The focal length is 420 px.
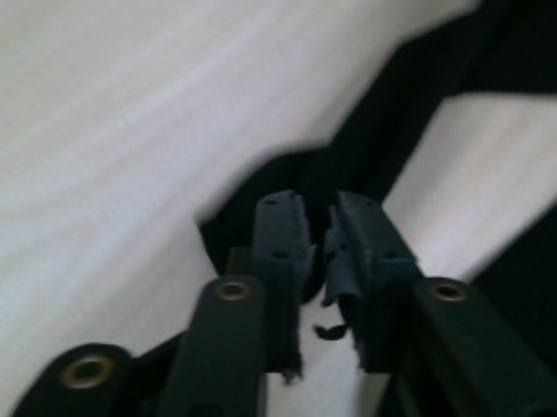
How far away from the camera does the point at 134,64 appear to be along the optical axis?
17.0 centimetres

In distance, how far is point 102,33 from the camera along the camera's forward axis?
0.564 ft

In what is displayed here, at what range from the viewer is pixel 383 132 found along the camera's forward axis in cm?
17.4

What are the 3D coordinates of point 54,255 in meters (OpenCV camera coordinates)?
(-0.078, 0.016, 0.144)

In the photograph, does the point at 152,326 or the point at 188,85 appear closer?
the point at 152,326

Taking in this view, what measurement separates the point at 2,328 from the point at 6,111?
0.08 meters

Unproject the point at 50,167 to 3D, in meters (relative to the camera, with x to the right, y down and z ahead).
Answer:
(-0.084, -0.015, 0.153)

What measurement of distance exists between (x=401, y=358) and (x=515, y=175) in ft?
0.44

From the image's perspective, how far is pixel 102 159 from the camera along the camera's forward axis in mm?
156

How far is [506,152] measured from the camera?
0.18 meters

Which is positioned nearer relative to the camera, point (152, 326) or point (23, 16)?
point (152, 326)

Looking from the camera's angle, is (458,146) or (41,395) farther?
(458,146)

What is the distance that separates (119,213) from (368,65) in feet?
0.40

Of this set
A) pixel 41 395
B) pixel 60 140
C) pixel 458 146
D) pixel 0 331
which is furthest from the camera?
pixel 458 146

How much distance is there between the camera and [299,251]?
0.301ft

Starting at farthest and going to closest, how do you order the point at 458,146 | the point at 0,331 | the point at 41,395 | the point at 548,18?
the point at 548,18
the point at 458,146
the point at 0,331
the point at 41,395

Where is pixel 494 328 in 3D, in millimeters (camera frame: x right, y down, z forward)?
(33, 18, 64)

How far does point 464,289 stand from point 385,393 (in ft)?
0.29

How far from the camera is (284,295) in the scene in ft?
0.27

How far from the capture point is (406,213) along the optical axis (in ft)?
0.55

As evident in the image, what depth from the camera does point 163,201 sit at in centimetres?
15.5

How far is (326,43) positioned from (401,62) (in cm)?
3.5

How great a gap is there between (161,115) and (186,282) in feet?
0.22
